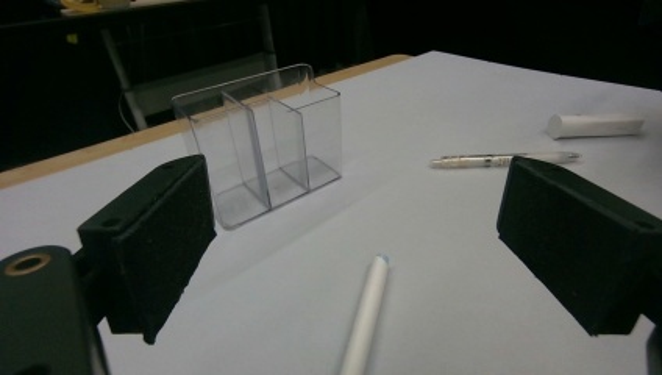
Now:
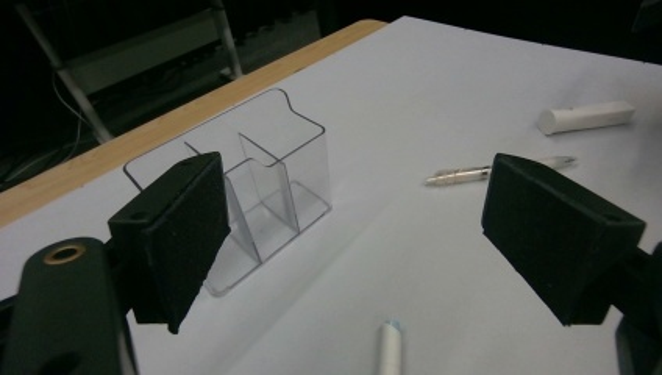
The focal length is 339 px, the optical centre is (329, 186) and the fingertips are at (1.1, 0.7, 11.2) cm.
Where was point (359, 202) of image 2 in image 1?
[368, 175]
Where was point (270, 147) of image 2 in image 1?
[289, 102]
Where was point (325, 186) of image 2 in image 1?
[338, 161]
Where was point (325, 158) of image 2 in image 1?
[339, 124]
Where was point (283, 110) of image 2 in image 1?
[304, 80]
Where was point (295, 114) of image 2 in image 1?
[315, 83]
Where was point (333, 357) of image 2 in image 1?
[323, 281]
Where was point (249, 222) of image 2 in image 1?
[267, 177]
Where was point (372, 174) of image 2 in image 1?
[383, 156]
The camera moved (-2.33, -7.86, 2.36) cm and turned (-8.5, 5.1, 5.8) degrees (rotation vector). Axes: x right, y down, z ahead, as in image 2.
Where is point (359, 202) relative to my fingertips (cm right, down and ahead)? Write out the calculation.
Same point in image 1: (368, 175)
Lens distortion: small
With the camera's turn undone = (368, 175) rotated by (8.5, -5.1, -5.8) degrees = (334, 122)
Disparity in y = 122 - 202 = -80 px
Pixels from centre = 122 - 186 = -64 px
Depth = (focal length * move down - pixels from centre * move ahead) / disparity = (339 * (-7.86) - (-64) * 2.36) / (-80) = (-2664.54 - (-151.04)) / (-80) = -2513.5 / (-80) = 31.4 cm
Right of the camera = (x - centre x) * depth / focal length = (359 - 329) * 31.4 / 339 = 2.8 cm
Down from the camera = (y - centre y) * depth / focal length = (202 - 186) * 31.4 / 339 = 1.5 cm
From the fingertips = (right, down, depth) - fingertips = (2.8, 1.5, 31.4) - (1.1, 0.7, 11.2) = (1.7, 0.8, 20.2) cm
If I closed now, would that point be between the fingertips? no
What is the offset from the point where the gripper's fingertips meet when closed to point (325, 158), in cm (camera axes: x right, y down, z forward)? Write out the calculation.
Same point in image 1: (339, 124)
Lens distortion: small
With the camera's turn undone = (339, 124) rotated by (8.5, -5.1, -5.8) degrees = (299, 71)
Disparity in y = 71 - 158 = -87 px
Pixels from centre = 71 - 186 = -115 px
Depth = (focal length * move down - pixels from centre * move ahead) / disparity = (339 * (-7.86) - (-115) * 2.36) / (-87) = (-2664.54 - (-271.4)) / (-87) = -2393.14 / (-87) = 27.5 cm
Right of the camera = (x - centre x) * depth / focal length = (325 - 329) * 27.5 / 339 = -0.3 cm
Down from the camera = (y - centre y) * depth / focal length = (158 - 186) * 27.5 / 339 = -2.3 cm
From the fingertips = (right, down, depth) - fingertips = (-0.3, -2.3, 27.5) - (1.1, 0.7, 11.2) = (-1.4, -3.0, 16.3) cm
If I closed now, would that point be between the fingertips? no
